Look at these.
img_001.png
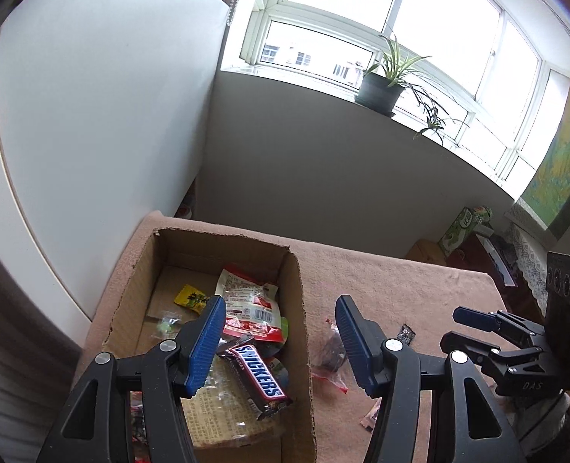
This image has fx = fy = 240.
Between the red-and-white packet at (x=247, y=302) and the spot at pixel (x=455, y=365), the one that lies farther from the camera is the red-and-white packet at (x=247, y=302).
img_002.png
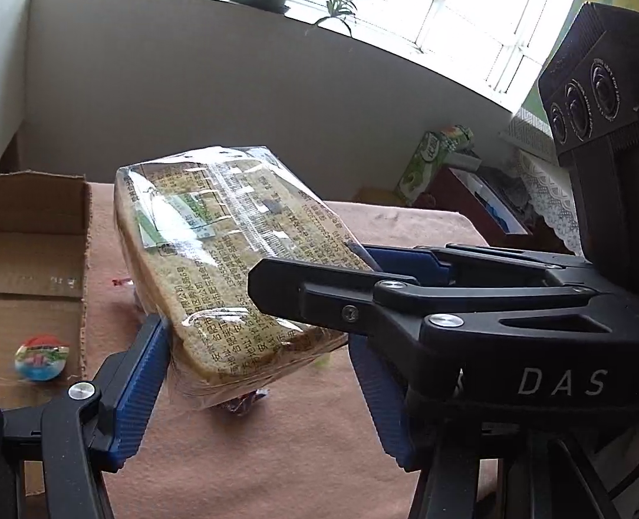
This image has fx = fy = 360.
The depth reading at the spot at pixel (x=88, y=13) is 482 mm.
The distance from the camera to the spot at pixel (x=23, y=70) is 486 mm.
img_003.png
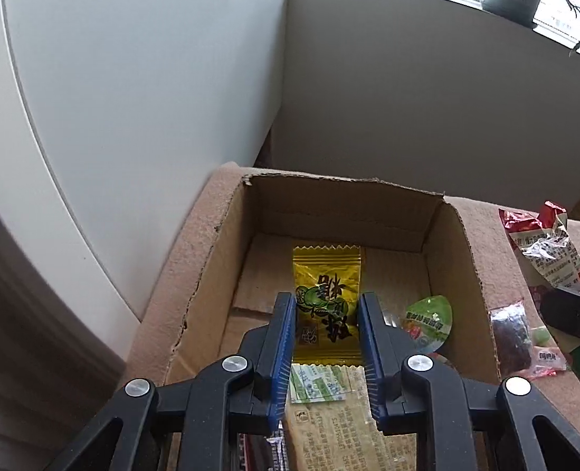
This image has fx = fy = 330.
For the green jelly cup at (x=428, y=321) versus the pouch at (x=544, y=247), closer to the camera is the pouch.
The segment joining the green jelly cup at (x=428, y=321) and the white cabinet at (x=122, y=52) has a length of 263 mm.
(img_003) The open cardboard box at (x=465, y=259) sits 199 mm from the camera.
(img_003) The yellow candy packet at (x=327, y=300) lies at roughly 121 mm from the camera.
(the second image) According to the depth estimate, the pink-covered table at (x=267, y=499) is 209 mm from the camera.
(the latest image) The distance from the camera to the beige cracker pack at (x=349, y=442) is 136 mm.
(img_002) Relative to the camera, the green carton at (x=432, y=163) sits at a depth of 1058 mm.
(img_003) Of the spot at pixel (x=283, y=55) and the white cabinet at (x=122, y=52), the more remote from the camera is the spot at pixel (x=283, y=55).
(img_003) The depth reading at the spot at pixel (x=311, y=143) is 795 mm.
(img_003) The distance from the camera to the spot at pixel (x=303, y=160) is 837 mm.
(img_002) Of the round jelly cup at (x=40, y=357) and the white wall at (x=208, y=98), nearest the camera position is the round jelly cup.
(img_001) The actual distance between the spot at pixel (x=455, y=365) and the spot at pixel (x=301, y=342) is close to 157 mm.
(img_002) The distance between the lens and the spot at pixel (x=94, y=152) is 709 mm.
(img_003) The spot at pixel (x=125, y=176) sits 199 mm from the camera.
